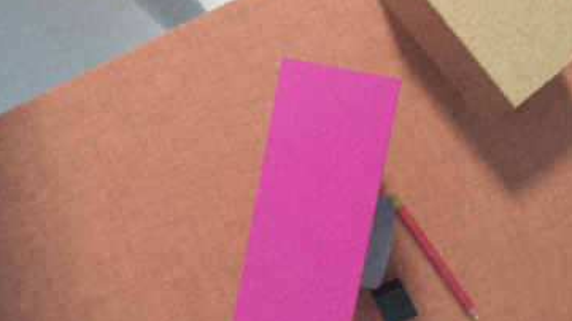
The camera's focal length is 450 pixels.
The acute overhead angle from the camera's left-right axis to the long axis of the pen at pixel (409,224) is 55°.
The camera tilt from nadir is 4°.
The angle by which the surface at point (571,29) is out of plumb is 90°.
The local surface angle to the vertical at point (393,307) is 90°.
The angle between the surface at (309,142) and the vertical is 90°.
